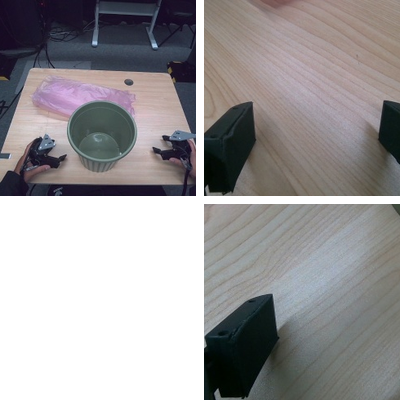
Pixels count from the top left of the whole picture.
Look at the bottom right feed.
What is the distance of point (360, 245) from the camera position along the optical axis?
0.404ft

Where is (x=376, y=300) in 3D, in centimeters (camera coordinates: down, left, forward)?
(-0.1, -4.0, 10.4)

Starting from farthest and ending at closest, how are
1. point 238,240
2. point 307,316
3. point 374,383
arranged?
point 238,240 → point 307,316 → point 374,383

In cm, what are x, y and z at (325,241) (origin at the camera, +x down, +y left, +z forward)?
(-3.8, -1.5, 12.8)

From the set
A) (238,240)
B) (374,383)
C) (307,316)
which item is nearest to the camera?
(374,383)

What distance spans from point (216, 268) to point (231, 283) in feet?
0.051

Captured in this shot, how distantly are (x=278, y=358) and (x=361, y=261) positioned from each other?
72 millimetres

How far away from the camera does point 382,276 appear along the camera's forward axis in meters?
0.110

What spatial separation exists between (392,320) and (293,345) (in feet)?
0.169

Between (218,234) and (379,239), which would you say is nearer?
(379,239)

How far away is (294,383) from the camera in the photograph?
9.3 cm

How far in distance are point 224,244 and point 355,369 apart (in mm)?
111

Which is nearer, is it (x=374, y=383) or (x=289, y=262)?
(x=374, y=383)

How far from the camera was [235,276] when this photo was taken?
0.414 feet

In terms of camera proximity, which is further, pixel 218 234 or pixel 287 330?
pixel 218 234

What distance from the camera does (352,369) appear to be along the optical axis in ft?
0.297

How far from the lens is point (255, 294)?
11.8cm

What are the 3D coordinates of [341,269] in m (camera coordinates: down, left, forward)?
(-0.019, -0.023, 0.117)

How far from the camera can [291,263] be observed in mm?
124

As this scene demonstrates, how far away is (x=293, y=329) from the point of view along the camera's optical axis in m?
0.105

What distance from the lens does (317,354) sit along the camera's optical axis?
0.097 m

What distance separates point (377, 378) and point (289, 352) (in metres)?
0.043

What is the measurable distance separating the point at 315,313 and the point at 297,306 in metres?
0.011
